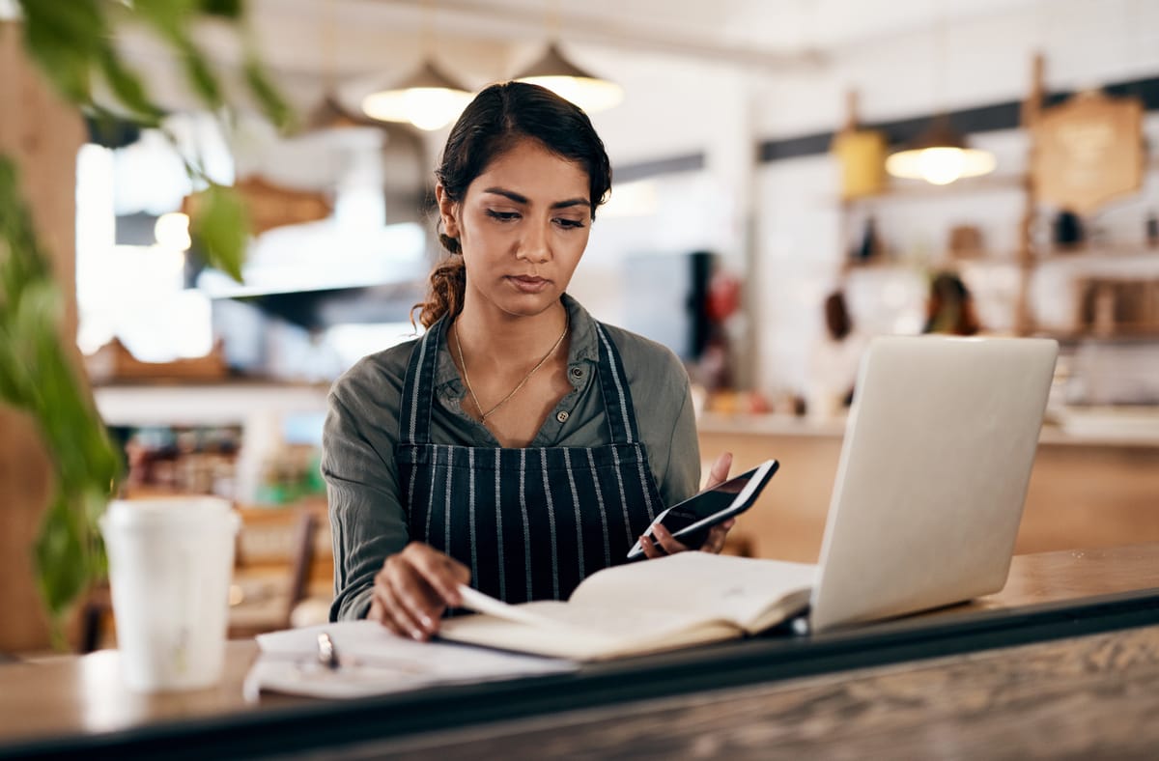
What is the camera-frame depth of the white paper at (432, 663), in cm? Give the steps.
Opposite edges: (243, 694), (577, 665)
Physical size parallel to the image plane: about 28.4 cm
Size in the image = sqrt((577 - 243)^2 + (694 - 665)^2) = 335 px
Focal length: about 1260 px
Distance from the camera = focal length * physical size / size in the image = 1260 * 28.4 / 335 = 106.8 cm
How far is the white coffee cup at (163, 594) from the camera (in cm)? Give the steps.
Opposite edges: (170, 497), (170, 690)
Physical size parallel to the image plane: about 15.9 cm
Size in the image = 690 - 497 = 193 px
Distance from the camera = focal length * physical size / size in the image = 1260 * 15.9 / 193 = 103.8 cm
